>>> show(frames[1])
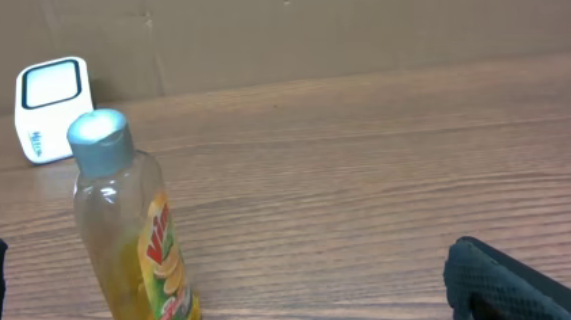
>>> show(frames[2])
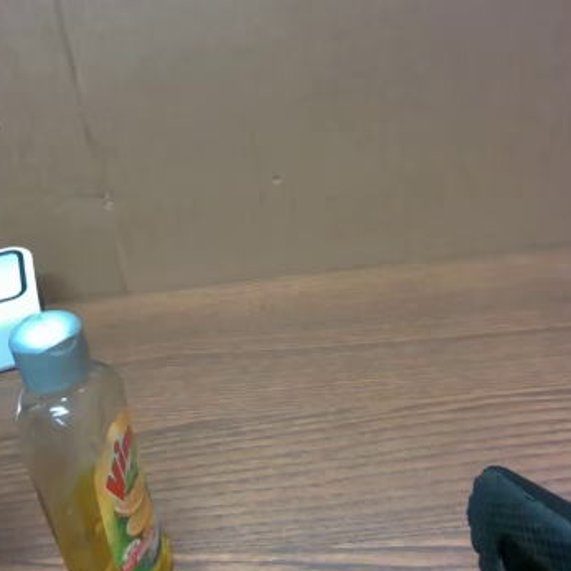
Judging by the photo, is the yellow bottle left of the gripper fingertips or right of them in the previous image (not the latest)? left
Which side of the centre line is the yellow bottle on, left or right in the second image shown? left
